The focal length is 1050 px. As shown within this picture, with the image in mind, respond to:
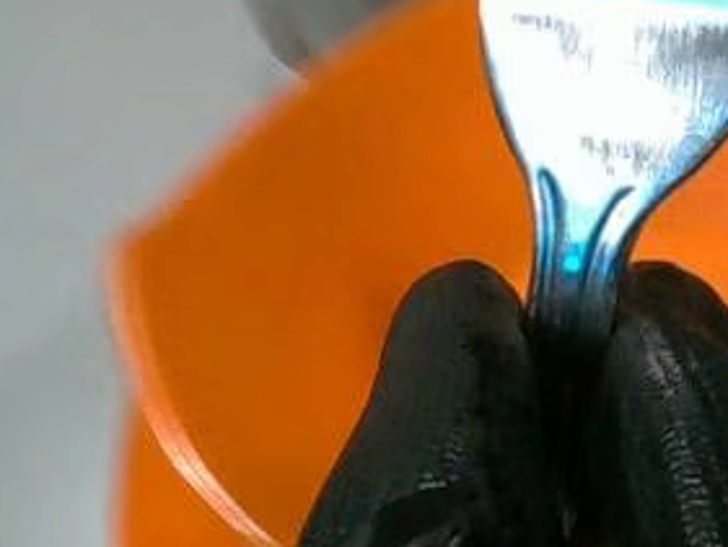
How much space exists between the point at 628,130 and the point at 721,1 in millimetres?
16

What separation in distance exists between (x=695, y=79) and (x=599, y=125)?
1.0cm

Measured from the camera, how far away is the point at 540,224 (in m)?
0.098

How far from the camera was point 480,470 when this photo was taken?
65mm

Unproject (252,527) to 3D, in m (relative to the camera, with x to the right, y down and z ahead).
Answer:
(-0.018, 0.041, 0.172)

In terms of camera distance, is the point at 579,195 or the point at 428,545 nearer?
the point at 428,545

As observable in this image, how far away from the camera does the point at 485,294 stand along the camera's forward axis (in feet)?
0.287

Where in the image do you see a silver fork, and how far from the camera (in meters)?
(643, 9), 0.099 meters

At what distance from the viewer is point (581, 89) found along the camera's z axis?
3.91 inches

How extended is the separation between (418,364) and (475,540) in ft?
0.059

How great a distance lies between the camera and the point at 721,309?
0.089 meters

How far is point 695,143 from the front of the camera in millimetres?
95

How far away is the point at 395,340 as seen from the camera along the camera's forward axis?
0.083 meters

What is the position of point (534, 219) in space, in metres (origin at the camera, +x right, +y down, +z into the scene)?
(0.016, -0.005, 0.099)

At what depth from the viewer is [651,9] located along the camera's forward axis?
0.323 ft

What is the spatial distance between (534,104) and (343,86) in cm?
14.2
